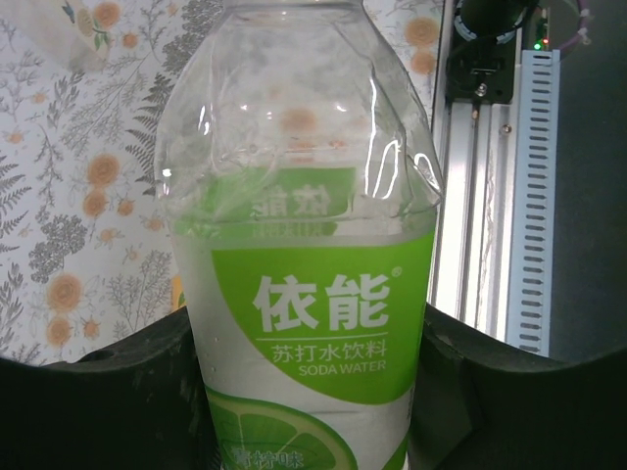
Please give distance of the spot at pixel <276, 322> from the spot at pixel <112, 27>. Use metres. roughly 0.565 m
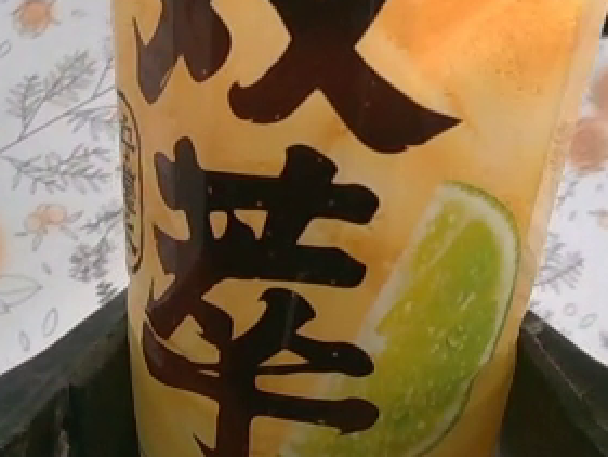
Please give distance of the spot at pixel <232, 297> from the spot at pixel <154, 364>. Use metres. roughly 0.018 m
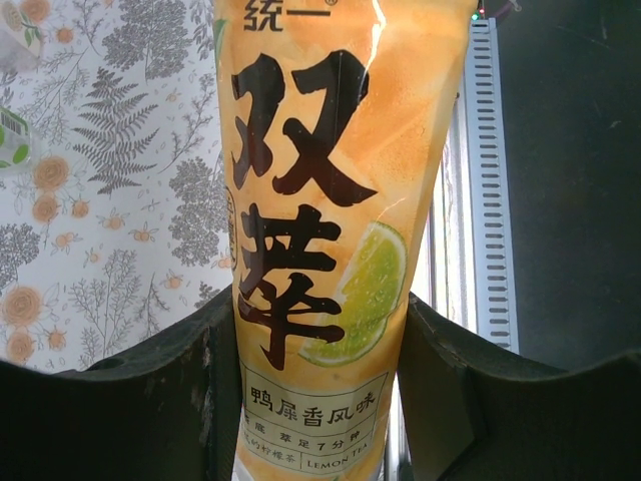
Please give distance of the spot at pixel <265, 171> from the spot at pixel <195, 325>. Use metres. roughly 0.046 m
